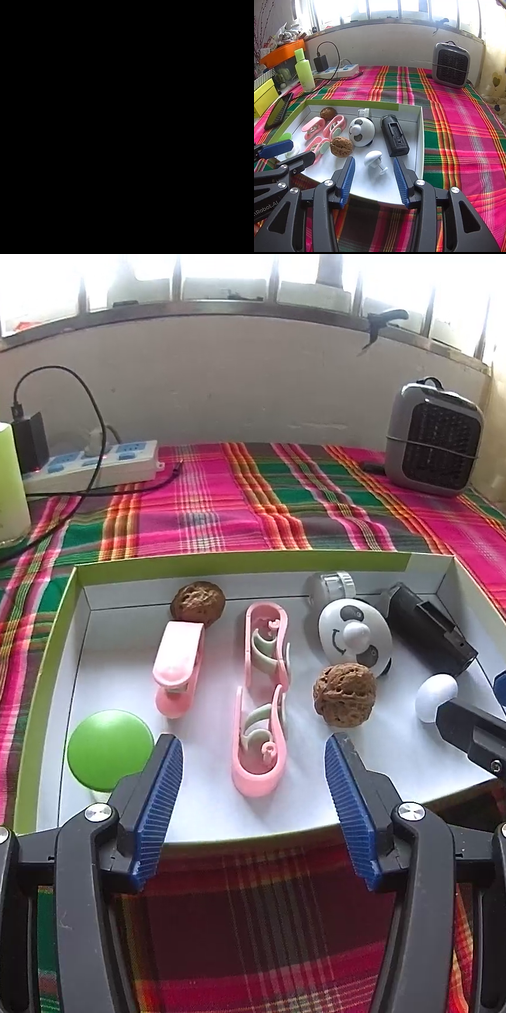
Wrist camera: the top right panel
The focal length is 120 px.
(1) Range to the small white mushroom-shaped knob located at 374,158?
Solution: 13.3 cm, roughly.
(2) Which one's further back, the point at 357,209 or the point at 427,81?
Solution: The point at 427,81 sits farther back.
(3) Compare the depth of the point at 329,61 and the point at 357,206. Which is farther?
Solution: I think the point at 329,61.
(4) How much distance separates the camera from the point at 390,82?
Solution: I'd say 32.8 cm.
(5) distance from the point at 427,81 to the small white mushroom-shaped knob located at 374,158?
Solution: It's about 30.9 cm.
(6) Depth of the point at 456,48 from the viewer?
Solution: I'd say 22.9 cm.
(7) Looking at this photo, what's the depth of the point at 376,83?
Solution: It's 32.8 cm away.
(8) What's the length of the vector from the point at 456,48 to the point at 357,206?
Solution: That's roughly 40.8 cm.
